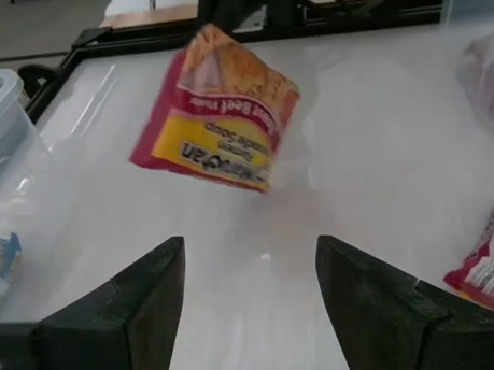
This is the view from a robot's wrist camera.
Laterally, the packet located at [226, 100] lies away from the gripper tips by 7 millimeters to the left.
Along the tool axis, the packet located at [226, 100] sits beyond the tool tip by 177 millimeters.
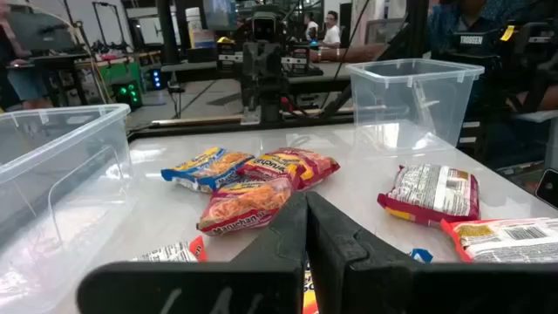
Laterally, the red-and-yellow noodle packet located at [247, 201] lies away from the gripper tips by 49 millimeters to the left.
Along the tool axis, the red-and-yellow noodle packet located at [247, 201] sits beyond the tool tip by 189 millimeters.
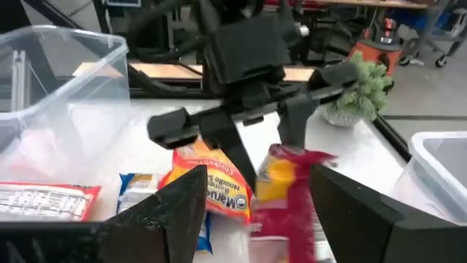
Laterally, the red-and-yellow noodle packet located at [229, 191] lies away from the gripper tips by 17 millimeters to the left.
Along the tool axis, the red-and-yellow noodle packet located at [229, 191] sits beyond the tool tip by 173 millimeters.
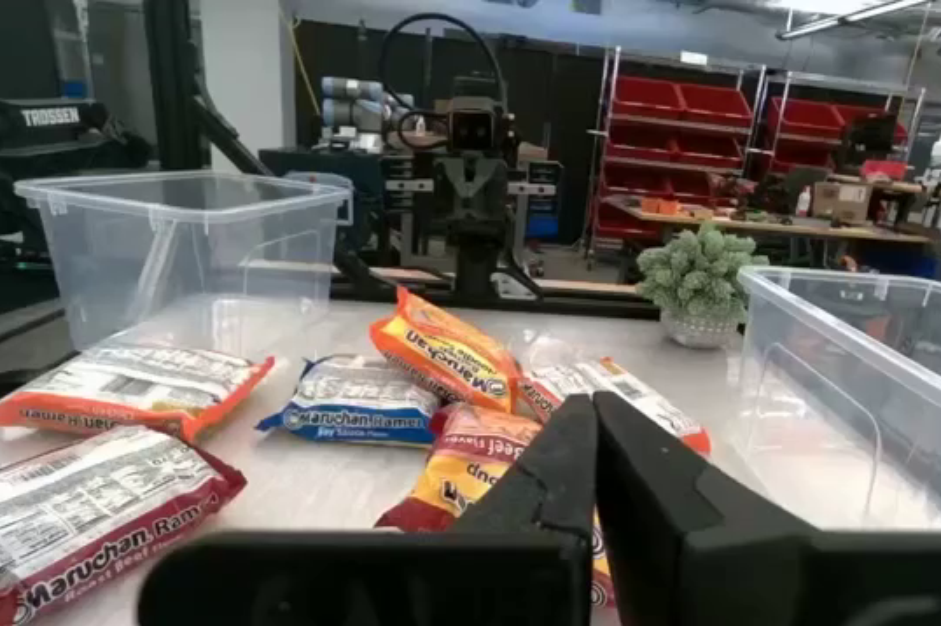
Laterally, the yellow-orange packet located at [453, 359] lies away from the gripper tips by 74 millimeters to the left.
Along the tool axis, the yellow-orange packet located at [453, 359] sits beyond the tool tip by 322 millimeters.
